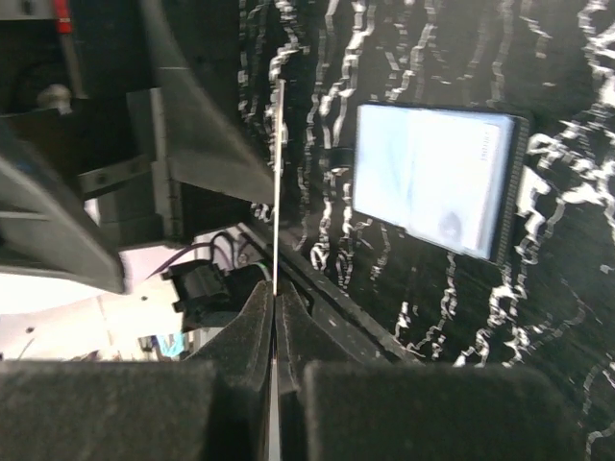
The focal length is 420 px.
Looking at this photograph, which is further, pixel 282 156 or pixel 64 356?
pixel 282 156

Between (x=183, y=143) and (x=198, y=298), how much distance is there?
1.044 feet

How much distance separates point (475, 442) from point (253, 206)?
1.920 feet

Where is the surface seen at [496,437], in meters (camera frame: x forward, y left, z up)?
(0.031, -0.014, -0.015)

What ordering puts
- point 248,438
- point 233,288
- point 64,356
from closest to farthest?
1. point 248,438
2. point 64,356
3. point 233,288

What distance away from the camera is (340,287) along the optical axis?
462mm

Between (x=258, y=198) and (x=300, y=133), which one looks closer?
(x=258, y=198)

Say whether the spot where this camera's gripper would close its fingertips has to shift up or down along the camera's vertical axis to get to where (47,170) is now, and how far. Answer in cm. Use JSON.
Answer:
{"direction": "up", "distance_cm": 4.1}

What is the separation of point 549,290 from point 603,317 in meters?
0.03

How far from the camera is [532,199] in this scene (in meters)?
0.27

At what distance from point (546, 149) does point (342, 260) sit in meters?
0.23

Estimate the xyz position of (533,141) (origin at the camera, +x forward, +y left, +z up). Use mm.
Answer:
(263, -138, 54)

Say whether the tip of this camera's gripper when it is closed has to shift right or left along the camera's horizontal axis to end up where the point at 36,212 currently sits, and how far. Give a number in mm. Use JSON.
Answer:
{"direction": "left", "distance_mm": 81}

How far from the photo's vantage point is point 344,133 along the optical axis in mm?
408

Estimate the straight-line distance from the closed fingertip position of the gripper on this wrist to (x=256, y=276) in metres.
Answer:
0.43

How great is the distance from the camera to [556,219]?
0.854 feet

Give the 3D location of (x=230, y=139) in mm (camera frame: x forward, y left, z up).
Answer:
(194, 37, 43)

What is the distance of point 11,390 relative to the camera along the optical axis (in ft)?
0.10

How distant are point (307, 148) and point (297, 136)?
0.02 meters

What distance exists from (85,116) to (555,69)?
25.5cm

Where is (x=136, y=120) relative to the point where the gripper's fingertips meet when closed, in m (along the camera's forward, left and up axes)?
(0.067, 0.079, 0.079)

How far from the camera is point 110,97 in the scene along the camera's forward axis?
19.8 centimetres

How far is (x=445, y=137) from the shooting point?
30.4 cm

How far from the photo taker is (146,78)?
207 mm

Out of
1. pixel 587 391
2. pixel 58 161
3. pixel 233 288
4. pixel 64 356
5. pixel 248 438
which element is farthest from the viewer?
pixel 233 288

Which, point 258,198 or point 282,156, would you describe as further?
point 282,156

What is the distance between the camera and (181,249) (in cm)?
61.1
